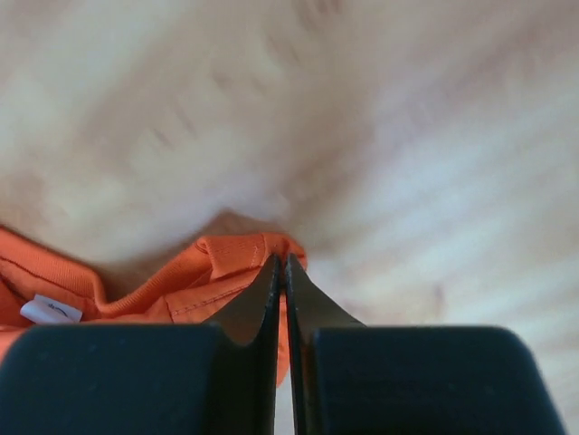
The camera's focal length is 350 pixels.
So how far away from us is point (196, 279) in this picture? Roughly is fine. Say it as you would aloud. Answer: One hundred fifty-nine millimetres.
How far do you reckon point (403, 110) is from point (354, 267)? Roughly is fine. Say it as you would aloud. Answer: Sixty-eight millimetres.
Under 200 millimetres from the camera, point (354, 267)? Answer: Yep.
Tell me the distance between the camera and point (403, 110). Roughly is fine. Say it as you would aloud. Answer: One hundred twenty-seven millimetres.
From this vantage point, how far off is point (438, 100)? Roughly is fine. Say it as you would aloud. Answer: One hundred twenty-four millimetres.
What distance is point (539, 302) from the camera at? Roughly is fine. Say it as you would aloud. Answer: One hundred fifty millimetres.
Let me check the distance from point (438, 100) to point (196, 279). Roughly is fine. Say it as you would aloud. Answer: One hundred twenty-three millimetres.
For my depth test, please say which of point (267, 321) and point (19, 63) is the farther object. Answer: Point (19, 63).
